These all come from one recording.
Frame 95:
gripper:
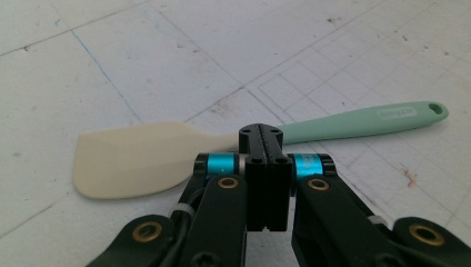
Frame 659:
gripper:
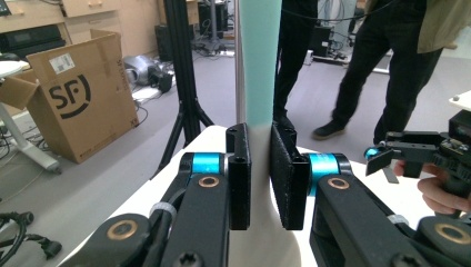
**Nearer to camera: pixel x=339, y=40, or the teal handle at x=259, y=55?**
teal handle at x=259, y=55

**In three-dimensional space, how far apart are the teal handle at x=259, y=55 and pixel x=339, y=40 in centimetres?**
350.7

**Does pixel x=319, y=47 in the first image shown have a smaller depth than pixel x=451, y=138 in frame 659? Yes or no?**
yes

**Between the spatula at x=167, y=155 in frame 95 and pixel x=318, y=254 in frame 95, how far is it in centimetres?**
9.0

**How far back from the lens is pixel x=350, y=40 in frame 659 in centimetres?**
318.8

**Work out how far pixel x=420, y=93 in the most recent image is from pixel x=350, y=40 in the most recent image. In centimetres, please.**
126.8

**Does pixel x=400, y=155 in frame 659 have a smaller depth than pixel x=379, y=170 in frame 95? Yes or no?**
no

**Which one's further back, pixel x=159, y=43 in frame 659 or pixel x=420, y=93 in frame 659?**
pixel x=159, y=43 in frame 659

